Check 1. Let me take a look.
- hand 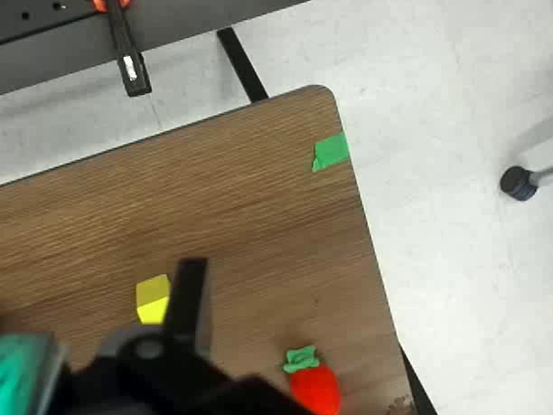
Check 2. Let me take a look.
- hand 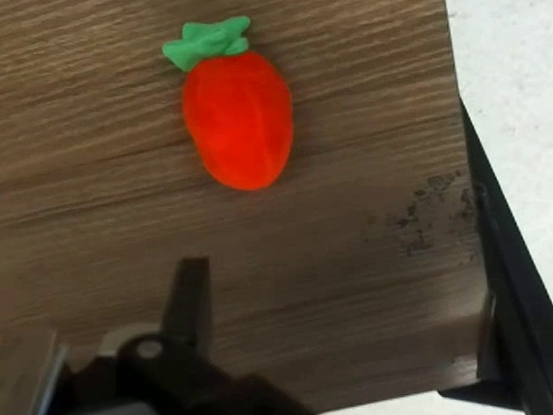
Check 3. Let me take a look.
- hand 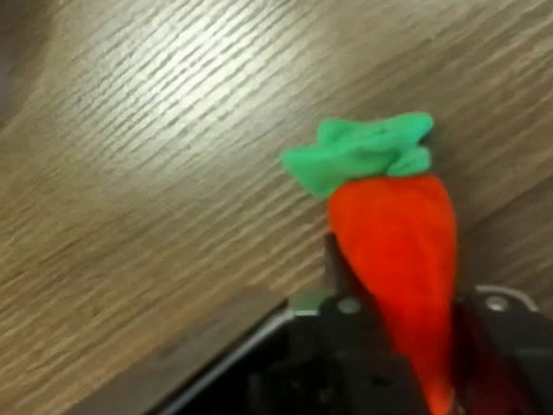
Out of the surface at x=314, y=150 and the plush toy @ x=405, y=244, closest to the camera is the plush toy @ x=405, y=244.
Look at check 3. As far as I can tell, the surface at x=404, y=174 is 0.17 meters from the camera.
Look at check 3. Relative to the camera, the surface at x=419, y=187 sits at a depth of 0.16 meters.
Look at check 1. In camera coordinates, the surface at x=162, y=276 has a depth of 0.61 meters.
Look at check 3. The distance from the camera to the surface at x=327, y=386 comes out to 0.12 meters.
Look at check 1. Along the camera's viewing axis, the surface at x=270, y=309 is 0.64 meters out.
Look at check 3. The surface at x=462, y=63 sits 0.17 meters from the camera.
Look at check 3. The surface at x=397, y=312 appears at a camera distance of 0.14 meters.
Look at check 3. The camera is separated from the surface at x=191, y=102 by 0.19 meters.
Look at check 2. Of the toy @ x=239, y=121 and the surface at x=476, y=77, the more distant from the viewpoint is the surface at x=476, y=77.
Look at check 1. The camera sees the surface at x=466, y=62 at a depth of 1.37 meters.
